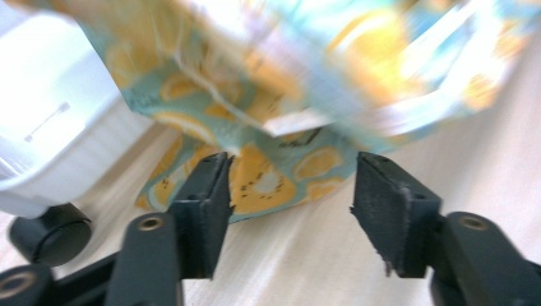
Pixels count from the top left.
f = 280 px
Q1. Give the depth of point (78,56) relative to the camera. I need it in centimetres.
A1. 21.7 centimetres

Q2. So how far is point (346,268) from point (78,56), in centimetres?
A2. 24.8 centimetres

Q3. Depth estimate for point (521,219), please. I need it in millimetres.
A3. 148 millimetres

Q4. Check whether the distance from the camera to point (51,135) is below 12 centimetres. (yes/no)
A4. No

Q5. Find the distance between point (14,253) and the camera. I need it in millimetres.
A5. 179 millimetres

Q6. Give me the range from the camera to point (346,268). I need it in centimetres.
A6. 15.5 centimetres

